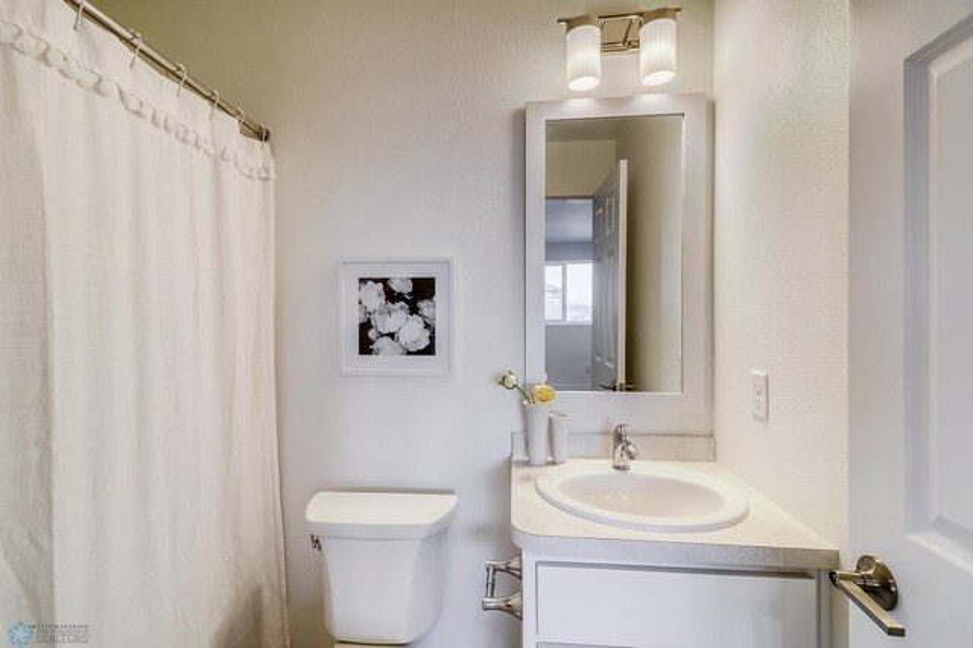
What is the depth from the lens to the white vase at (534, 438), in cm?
128.3
